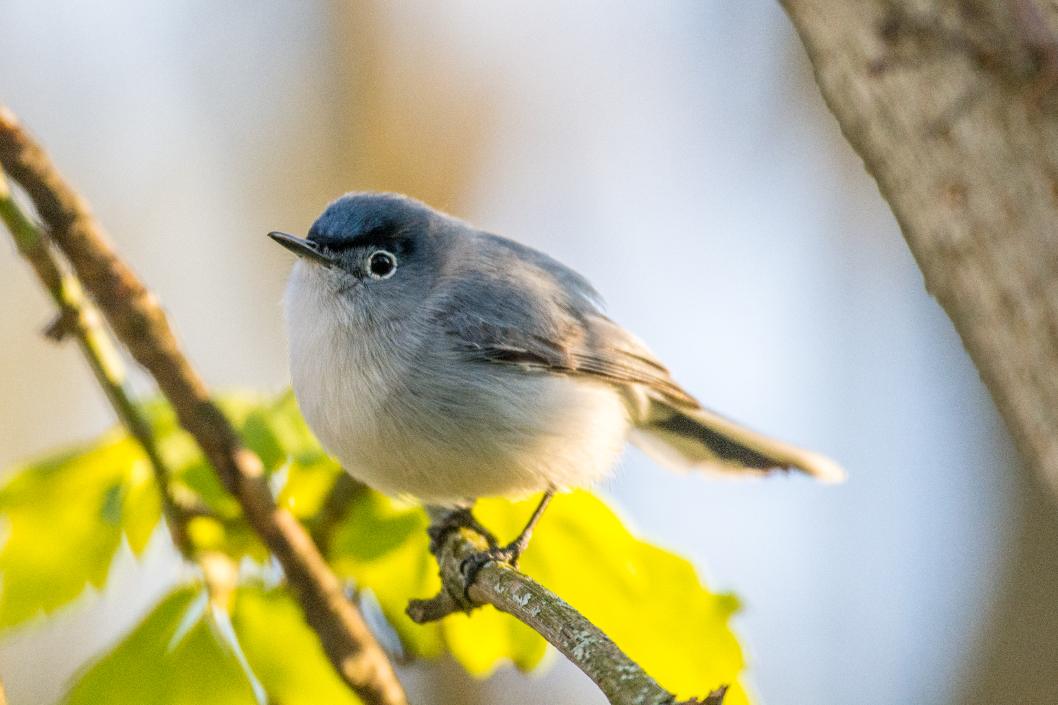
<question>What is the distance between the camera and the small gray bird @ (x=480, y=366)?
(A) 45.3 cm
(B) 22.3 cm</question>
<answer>B</answer>
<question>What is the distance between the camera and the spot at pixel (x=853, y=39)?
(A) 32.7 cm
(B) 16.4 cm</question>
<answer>B</answer>
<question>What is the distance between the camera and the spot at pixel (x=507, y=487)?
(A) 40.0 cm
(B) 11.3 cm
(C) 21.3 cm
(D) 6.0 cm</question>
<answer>C</answer>
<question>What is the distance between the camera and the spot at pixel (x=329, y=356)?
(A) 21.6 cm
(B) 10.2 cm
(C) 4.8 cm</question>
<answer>A</answer>
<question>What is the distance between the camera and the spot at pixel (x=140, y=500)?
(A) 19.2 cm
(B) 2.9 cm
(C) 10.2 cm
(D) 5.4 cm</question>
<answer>A</answer>
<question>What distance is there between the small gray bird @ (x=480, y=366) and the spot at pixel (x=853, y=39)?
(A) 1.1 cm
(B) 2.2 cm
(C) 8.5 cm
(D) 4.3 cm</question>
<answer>C</answer>
